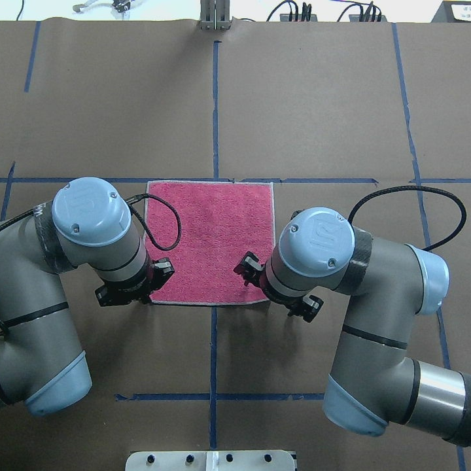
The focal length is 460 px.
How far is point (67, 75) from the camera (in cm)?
98.0
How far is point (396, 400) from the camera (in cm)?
49.5
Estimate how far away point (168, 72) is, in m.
0.985
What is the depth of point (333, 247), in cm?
48.9
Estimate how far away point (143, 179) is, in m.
0.895
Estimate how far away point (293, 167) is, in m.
0.905
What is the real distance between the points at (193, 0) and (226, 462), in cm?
109.0
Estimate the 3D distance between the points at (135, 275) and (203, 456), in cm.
31.1
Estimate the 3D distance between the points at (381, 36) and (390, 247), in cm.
70.4
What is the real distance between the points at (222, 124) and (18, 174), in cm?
41.5
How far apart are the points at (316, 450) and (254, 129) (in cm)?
60.5
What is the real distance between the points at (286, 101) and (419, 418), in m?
0.680
